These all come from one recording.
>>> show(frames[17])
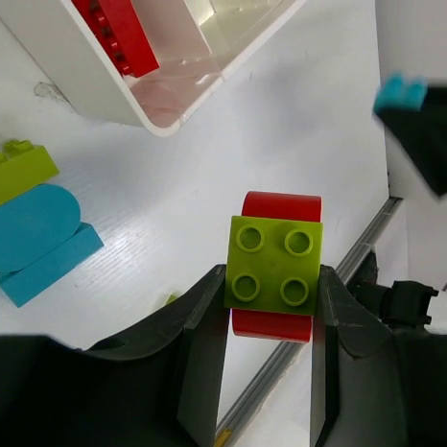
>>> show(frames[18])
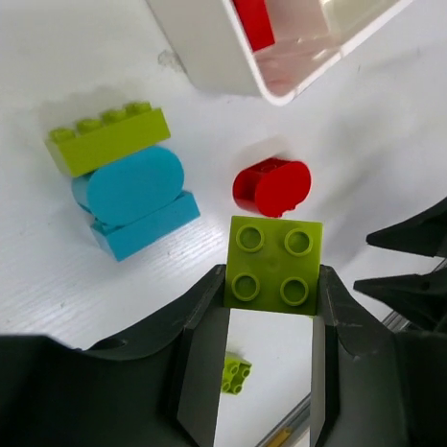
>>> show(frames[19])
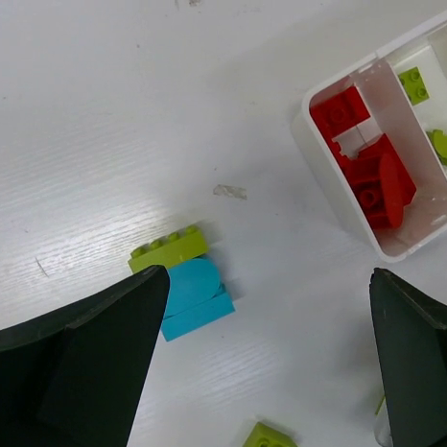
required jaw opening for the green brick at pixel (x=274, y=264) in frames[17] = 3.1 cm
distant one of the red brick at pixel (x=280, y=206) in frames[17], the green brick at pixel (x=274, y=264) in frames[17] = the red brick
